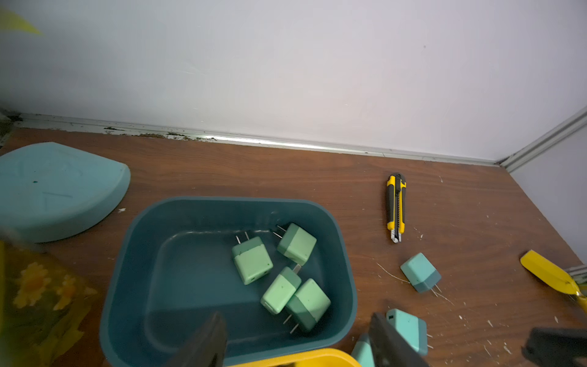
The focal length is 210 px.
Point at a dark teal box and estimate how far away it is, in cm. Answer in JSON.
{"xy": [222, 200], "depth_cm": 26.2}
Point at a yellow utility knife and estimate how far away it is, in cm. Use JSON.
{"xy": [395, 206], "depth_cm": 40.5}
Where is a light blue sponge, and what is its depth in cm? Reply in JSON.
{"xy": [53, 187], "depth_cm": 26.1}
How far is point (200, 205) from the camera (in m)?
0.261
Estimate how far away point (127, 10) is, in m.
0.267
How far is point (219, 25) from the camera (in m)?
0.290
